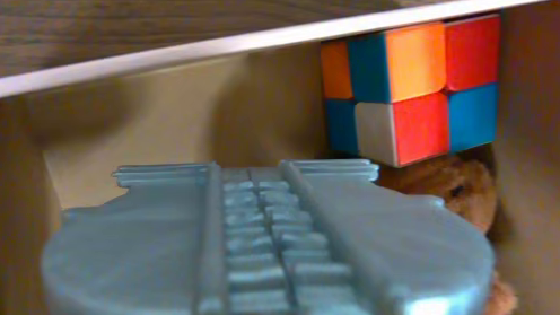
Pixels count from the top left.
[INFO] camera range to the toy at <265, 274>: 2 inches
[INFO] depth to the surface at <487, 93>: 5 inches
[INFO] nearer to lens (the surface at <518, 251> / the surface at <242, 18>): the surface at <518, 251>
[INFO] extra depth of the surface at <45, 125> over the surface at <90, 292>: 4 inches
[INFO] greater camera distance (the surface at <539, 248>, the surface at <290, 117>): the surface at <290, 117>
